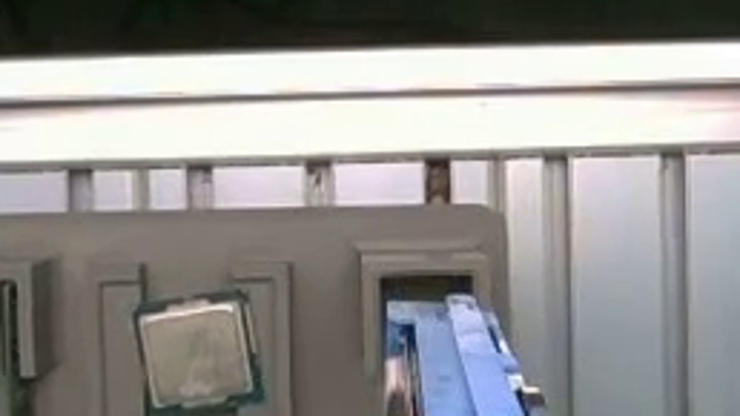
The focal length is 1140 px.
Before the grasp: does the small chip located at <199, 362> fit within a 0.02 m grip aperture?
no
